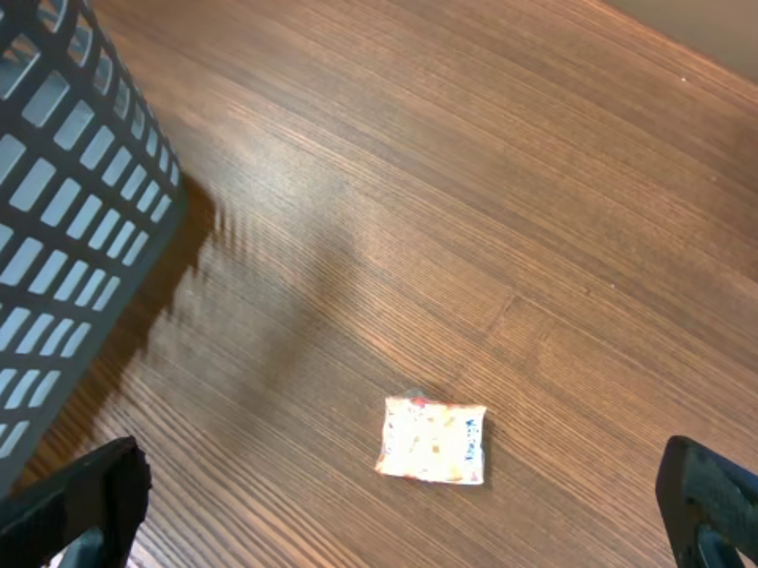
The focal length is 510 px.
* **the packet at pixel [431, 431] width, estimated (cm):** 6.6
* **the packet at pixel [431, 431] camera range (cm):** 34.4
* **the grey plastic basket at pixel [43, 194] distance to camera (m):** 0.255
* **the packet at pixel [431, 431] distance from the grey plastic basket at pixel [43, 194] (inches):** 10.3
